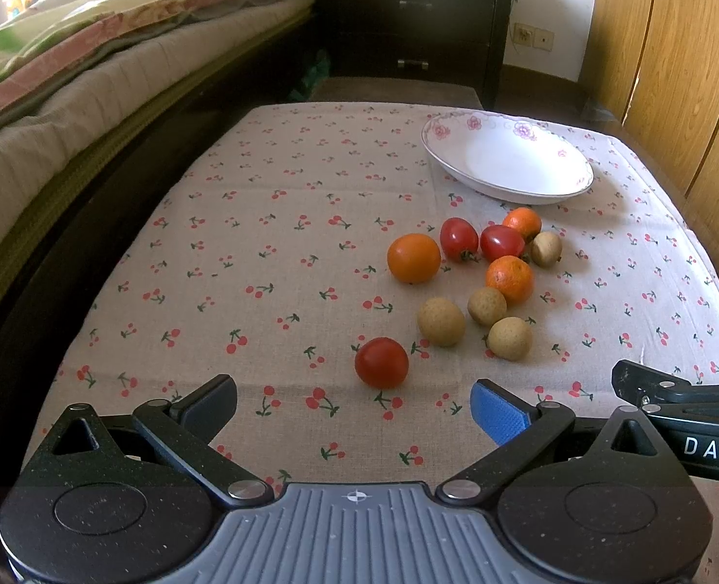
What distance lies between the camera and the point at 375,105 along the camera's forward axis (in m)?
0.471

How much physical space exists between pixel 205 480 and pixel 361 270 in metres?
0.212

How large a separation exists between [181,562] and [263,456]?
0.479 ft

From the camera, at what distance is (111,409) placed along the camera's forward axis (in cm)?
18.0

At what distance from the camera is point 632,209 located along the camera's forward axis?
1.069 feet

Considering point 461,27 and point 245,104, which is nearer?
point 245,104

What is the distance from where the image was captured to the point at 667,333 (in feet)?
0.723

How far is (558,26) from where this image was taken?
1.023 meters

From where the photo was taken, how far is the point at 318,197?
1.046 ft

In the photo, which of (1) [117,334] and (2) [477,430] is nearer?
(2) [477,430]

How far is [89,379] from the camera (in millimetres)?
190

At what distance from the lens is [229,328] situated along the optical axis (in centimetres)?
22.6

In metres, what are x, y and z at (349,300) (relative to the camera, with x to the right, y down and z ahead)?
(-0.007, 0.006, 0.245)

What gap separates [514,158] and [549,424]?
36.8 cm

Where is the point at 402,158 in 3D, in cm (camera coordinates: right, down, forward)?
(4.7, -14.4, 37.4)

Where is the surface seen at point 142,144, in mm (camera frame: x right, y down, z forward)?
(-218, -150, 299)

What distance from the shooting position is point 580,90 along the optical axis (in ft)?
3.845

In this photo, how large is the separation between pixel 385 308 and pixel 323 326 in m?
0.043

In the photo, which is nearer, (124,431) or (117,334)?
(124,431)

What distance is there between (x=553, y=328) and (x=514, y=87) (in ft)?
4.733

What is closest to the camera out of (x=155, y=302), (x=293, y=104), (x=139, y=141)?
(x=155, y=302)

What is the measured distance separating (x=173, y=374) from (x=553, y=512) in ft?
0.703

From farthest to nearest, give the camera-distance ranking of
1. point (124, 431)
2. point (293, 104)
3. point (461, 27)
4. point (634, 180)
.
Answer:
point (461, 27) → point (293, 104) → point (634, 180) → point (124, 431)
